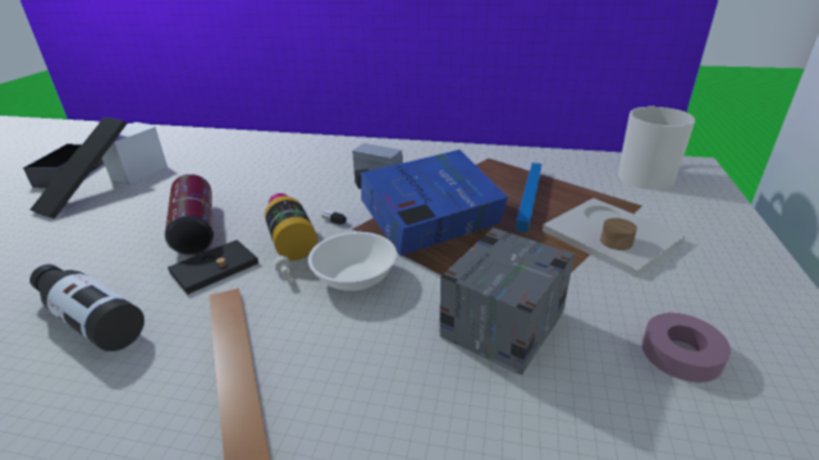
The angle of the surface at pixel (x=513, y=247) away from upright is 90 degrees.
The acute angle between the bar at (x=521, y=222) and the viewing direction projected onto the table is 19 degrees.
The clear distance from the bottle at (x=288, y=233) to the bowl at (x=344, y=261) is 0.7 inches.
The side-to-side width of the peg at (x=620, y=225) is 1.4 inches.
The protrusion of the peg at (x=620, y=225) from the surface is 0.9 inches.
